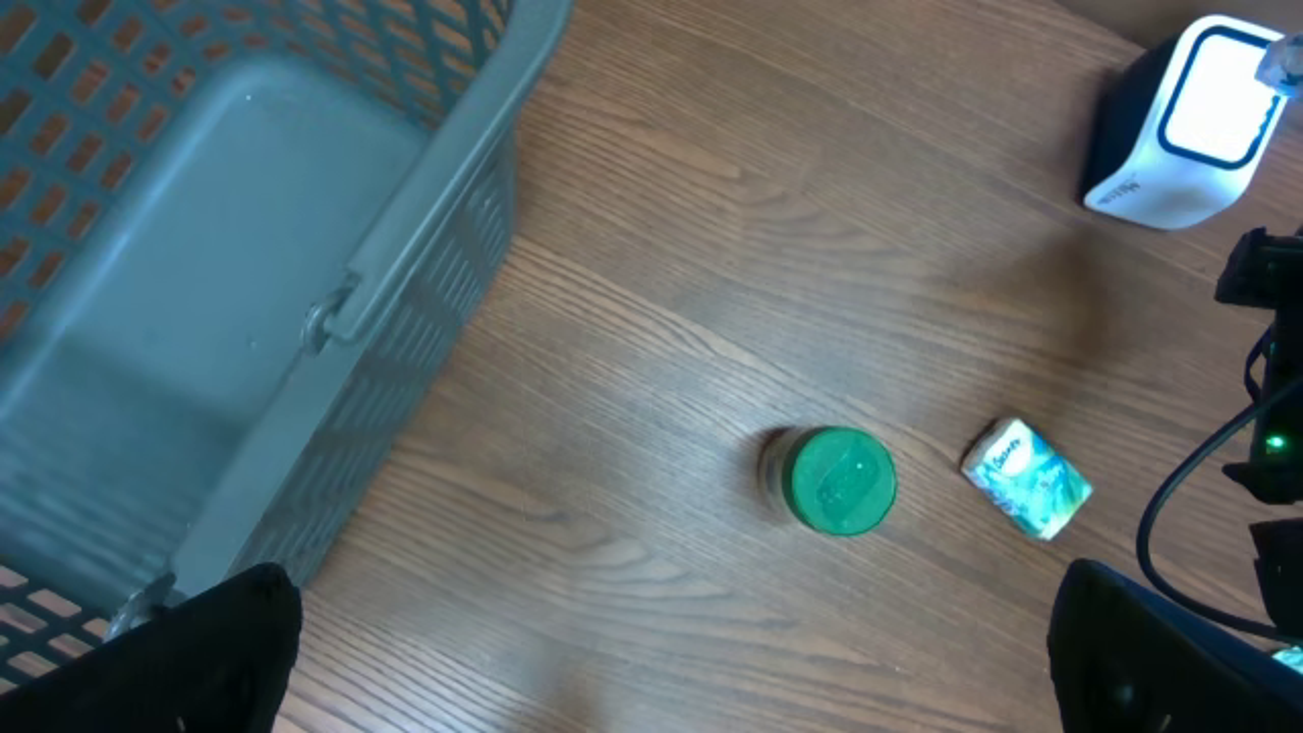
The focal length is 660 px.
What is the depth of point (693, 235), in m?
0.491
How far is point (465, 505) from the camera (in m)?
0.458
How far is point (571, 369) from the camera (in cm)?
47.3
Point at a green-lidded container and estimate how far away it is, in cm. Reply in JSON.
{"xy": [825, 465], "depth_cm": 39.5}
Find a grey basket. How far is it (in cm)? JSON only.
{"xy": [259, 151], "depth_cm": 46.9}
